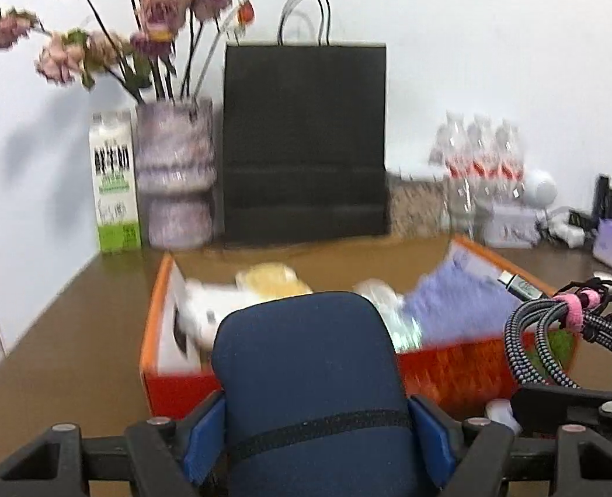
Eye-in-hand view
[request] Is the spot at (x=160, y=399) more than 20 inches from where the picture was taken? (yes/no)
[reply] No.
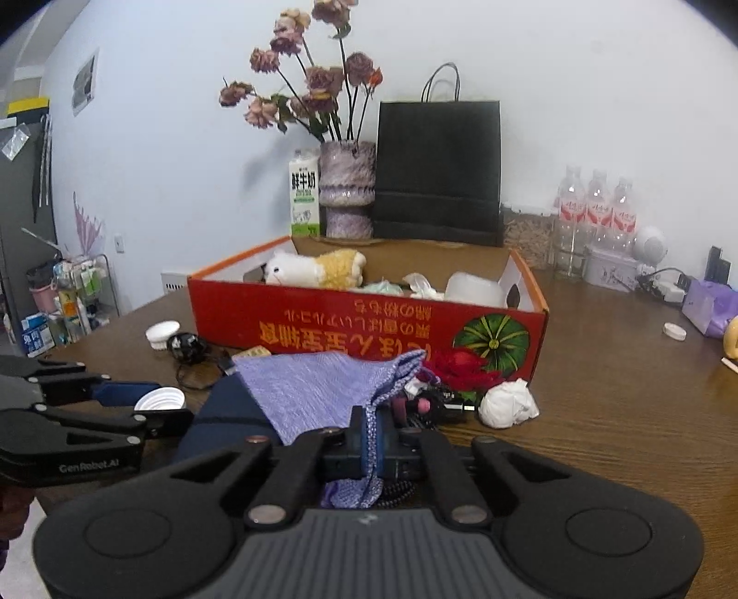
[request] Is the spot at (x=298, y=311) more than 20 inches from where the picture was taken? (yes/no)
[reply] No.
